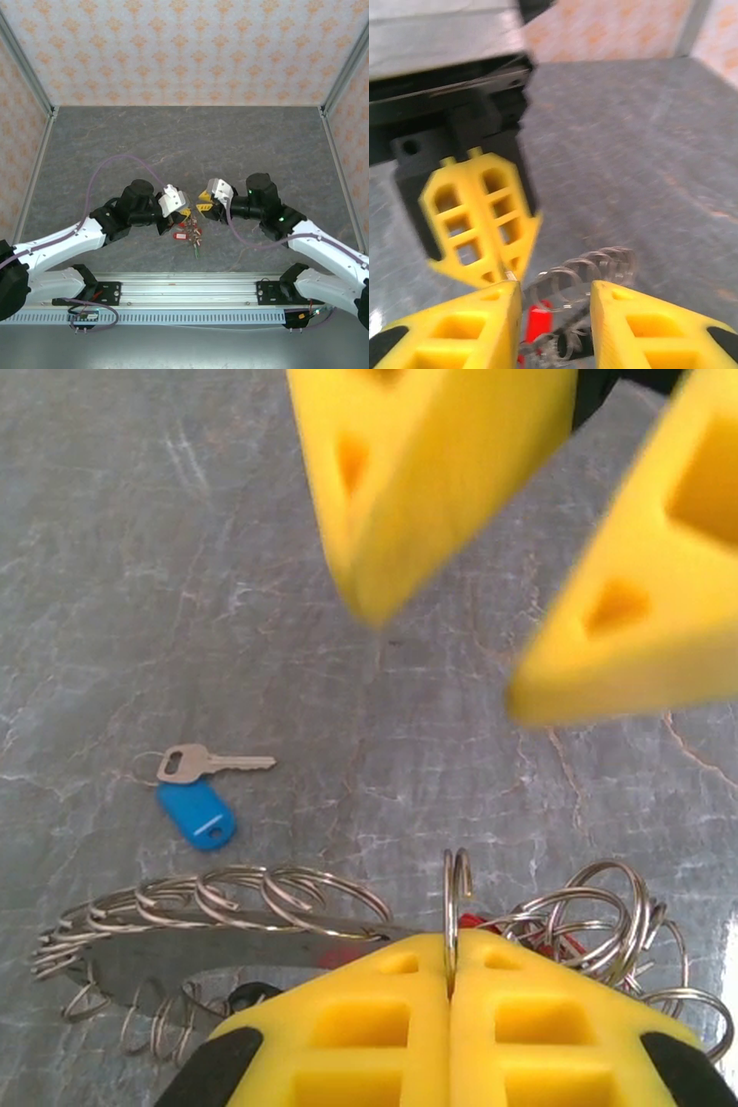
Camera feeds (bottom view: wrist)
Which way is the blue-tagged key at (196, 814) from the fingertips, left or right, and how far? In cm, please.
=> Left by 11 cm
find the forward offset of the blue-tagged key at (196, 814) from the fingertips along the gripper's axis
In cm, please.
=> 16 cm
